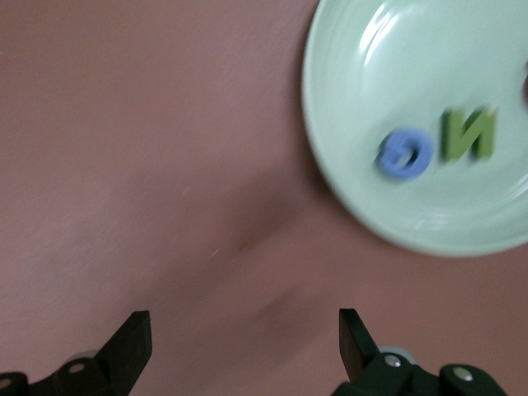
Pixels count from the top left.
**Question:** Splitting the photo down the middle, which half would be safe to throw away if the part of the mint green plate at <389, 63> is needed, left or right?
Options: right | left
**Answer:** left

**Question:** If the camera image were mistakenly flipped horizontally, would the green letter appear to the right or left of the gripper?
Options: right | left
**Answer:** left

**Question:** Hit the green letter sideways toward the nearest side edge of the frame. Which way is that, right or left?
Options: right | left
**Answer:** right

